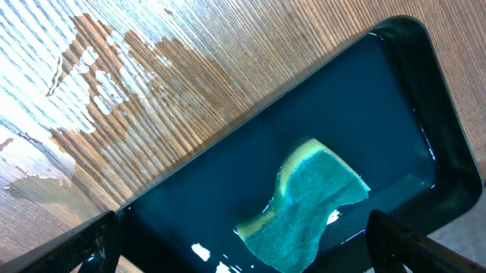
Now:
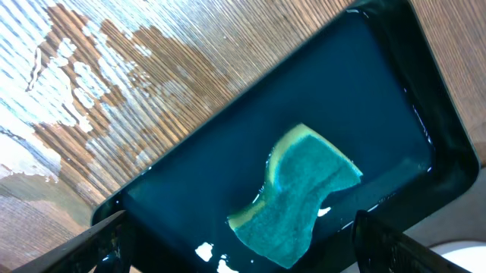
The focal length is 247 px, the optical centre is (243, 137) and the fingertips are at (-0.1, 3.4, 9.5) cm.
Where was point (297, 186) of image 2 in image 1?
[308, 199]
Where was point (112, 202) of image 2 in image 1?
[125, 209]
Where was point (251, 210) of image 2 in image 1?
[260, 220]
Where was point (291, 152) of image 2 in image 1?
[304, 167]
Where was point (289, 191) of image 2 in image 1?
[300, 204]
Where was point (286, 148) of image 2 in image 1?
[299, 162]
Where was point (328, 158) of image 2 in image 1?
[339, 173]
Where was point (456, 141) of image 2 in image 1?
[461, 161]
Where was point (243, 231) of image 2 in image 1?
[252, 241]
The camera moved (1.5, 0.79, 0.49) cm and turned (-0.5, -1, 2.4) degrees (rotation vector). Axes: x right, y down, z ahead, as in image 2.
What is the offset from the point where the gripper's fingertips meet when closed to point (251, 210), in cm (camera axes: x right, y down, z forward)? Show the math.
Match in image 1: (260, 220)
Lens distortion: small
With the camera's turn undone = (260, 220) rotated by (0.5, 1, -2.4) degrees = (268, 217)
Disparity in x = 268 - 251 = 17 px
Pixels from centre = 268 - 243 = 25 px
Depth = (focal length * move right - pixels from centre * move ahead) / disparity = (247 * 1.5 - 25 * 0.49) / 17 = (370.5 - 12.25) / 17 = 358.25 / 17 = 21.1 cm
Right of the camera = (x - centre x) * depth / focal length = (251 - 243) * 21.1 / 247 = 0.7 cm
Down from the camera = (y - centre y) * depth / focal length = (210 - 137) * 21.1 / 247 = 6.2 cm
From the fingertips = (right, down, depth) - fingertips = (0.7, 6.2, 21.1) - (-0.1, 3.4, 9.5) = (0.8, 2.8, 11.6) cm
Would the fingertips close on that exact spot? no
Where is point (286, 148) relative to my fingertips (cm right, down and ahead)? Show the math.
Match in image 1: (299, 162)
Lens distortion: small
With the camera's turn undone = (299, 162) rotated by (0.5, 1, -2.4) degrees = (304, 157)
Disparity in x = 304 - 286 = 18 px
Pixels from centre = 304 - 243 = 61 px
Depth = (focal length * move right - pixels from centre * move ahead) / disparity = (247 * 1.5 - 61 * 0.49) / 18 = (370.5 - 29.89) / 18 = 340.61 / 18 = 18.9 cm
Right of the camera = (x - centre x) * depth / focal length = (286 - 243) * 18.9 / 247 = 3.3 cm
Down from the camera = (y - centre y) * depth / focal length = (148 - 137) * 18.9 / 247 = 0.8 cm
From the fingertips = (right, down, depth) - fingertips = (3.3, 0.8, 18.9) - (-0.1, 3.4, 9.5) = (3.4, -2.6, 9.4) cm
Would the fingertips close on that exact spot? no
